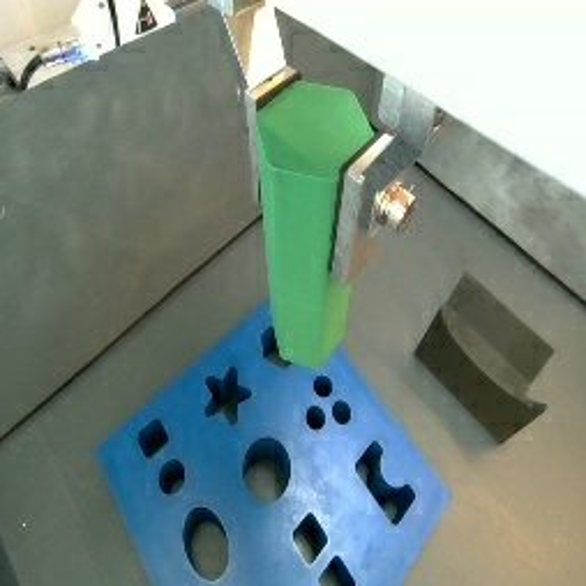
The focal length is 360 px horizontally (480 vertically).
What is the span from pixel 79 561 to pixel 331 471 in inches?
9.22

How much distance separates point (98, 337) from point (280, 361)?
0.206m

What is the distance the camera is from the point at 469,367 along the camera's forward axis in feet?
1.283

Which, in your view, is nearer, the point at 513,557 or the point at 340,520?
the point at 340,520

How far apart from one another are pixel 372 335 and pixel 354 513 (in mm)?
182

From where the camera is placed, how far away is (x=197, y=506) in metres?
0.302

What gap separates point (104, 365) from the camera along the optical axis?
402mm

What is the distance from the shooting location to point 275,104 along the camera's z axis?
136 mm

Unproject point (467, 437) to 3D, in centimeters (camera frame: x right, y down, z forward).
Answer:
(19.5, 12.1, 40.6)

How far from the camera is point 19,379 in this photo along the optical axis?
1.169ft

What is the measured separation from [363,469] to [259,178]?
29.2 cm

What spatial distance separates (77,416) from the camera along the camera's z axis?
374mm

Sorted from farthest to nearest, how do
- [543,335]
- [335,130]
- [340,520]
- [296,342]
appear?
[543,335]
[340,520]
[296,342]
[335,130]

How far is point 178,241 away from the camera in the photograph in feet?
1.468

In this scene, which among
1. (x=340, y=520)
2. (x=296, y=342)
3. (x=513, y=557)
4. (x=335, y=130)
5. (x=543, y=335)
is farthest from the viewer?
(x=543, y=335)

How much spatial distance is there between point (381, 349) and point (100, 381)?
32.7 cm

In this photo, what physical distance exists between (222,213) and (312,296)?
13.88 inches

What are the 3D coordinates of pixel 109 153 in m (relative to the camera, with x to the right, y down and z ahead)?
(-0.200, -0.114, 0.389)

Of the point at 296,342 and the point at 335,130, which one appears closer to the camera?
the point at 335,130

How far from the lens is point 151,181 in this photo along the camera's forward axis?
1.376ft

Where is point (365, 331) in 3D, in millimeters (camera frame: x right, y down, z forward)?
(91, 36, 455)

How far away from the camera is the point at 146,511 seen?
0.296 meters

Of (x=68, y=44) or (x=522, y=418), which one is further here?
(x=68, y=44)
